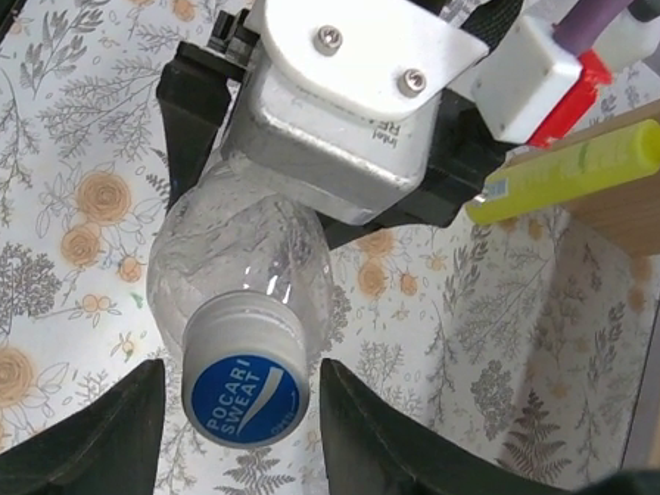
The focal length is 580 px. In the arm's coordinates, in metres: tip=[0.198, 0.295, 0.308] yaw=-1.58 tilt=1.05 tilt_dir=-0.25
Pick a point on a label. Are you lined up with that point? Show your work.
Label: pixel (243, 399)
Spot straight below the gripper: (241, 373)
Error right in the picture ~ -0.006 m
Error up in the picture ~ -0.006 m
Picture right, in the arm's axes = (cos(yaw), sin(yaw)) = (cos(-1.58), sin(-1.58)) = (-0.009, -1.000)
Picture up, in the arm's axes = (-sin(yaw), cos(yaw)) = (1.000, -0.009)
Move = error right * picture right + error up * picture up = -0.006 * (-0.009, -1.000) + (-0.006) * (1.000, -0.009) = (-0.006, 0.006) m
New position = tip + move = (0.198, 0.295) + (-0.006, 0.006) = (0.192, 0.301) m
Distance to move = sqrt((-0.006)**2 + 0.006**2) = 0.008 m
Lined up (within 0.02 m)? 0.008 < 0.02, so yes
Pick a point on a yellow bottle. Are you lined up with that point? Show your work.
Yellow bottle: pixel (620, 156)
Spot straight below the gripper: (241, 373)
Error right in the picture ~ 0.349 m
Error up in the picture ~ 0.157 m
Picture right, in the arm's axes = (cos(yaw), sin(yaw)) = (cos(-1.58), sin(-1.58)) = (-0.009, -1.000)
Picture up, in the arm's axes = (-sin(yaw), cos(yaw)) = (1.000, -0.009)
Move = error right * picture right + error up * picture up = 0.349 * (-0.009, -1.000) + 0.157 * (1.000, -0.009) = (0.154, -0.350) m
New position = tip + move = (0.198, 0.295) + (0.154, -0.350) = (0.352, -0.055) m
Distance to move = sqrt(0.154**2 + (-0.350)**2) = 0.382 m
Lined up (within 0.02 m)? 0.382 >= 0.02, so no
